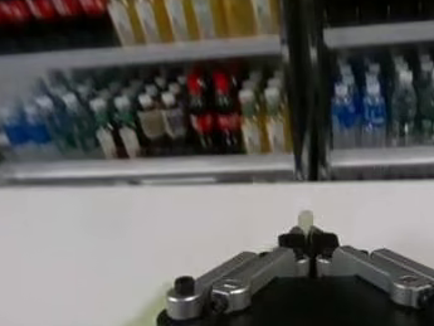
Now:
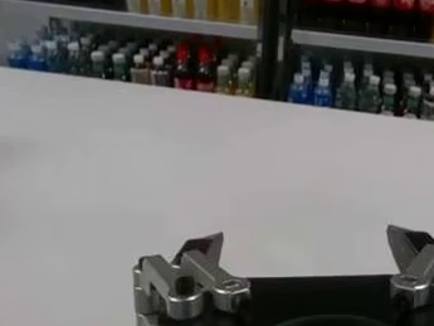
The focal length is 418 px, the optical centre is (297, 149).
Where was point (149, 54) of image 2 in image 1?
[156, 91]
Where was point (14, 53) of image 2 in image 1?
[7, 119]
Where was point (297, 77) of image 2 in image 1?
[339, 88]
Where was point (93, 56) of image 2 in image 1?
[94, 105]
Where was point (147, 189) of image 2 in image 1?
out of view
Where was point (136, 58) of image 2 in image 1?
[142, 99]
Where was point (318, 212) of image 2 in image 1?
out of view
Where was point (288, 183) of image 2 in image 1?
out of view
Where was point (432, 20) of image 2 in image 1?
out of view
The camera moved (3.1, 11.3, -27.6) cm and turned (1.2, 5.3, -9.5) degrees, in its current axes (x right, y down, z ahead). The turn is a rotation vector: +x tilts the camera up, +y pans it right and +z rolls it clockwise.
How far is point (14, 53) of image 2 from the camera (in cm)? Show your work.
In image 1: (7, 119)
Lens distortion: small
Without the rotation = (7, 119) rotated by (-1.2, -5.3, 9.5) degrees = (-44, 72)
Parallax in x = -44 - 14 = -58 px
Pixels from centre = -44 - 297 = -341 px
Depth = (focal length * move right - pixels from centre * move ahead) / parallax = (418 * 3.1 - (-341) * (-27.6)) / (-58) = (1295.8 - 9411.6) / (-58) = -8115.8 / (-58) = 139.9 cm
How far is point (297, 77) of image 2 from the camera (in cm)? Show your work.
In image 1: (339, 88)
Lens distortion: small
Without the rotation = (339, 88) rotated by (-1.2, -5.3, 9.5) degrees = (309, 102)
Parallax in y = 102 - 77 = 25 px
Pixels from centre = 102 - 149 = -47 px
Depth = (focal length * move down - pixels from centre * move ahead) / parallax = (418 * 11.3 - (-47) * (-27.6)) / 25 = (4723.4 - 1297.2) / 25 = 3426.2 / 25 = 137.0 cm
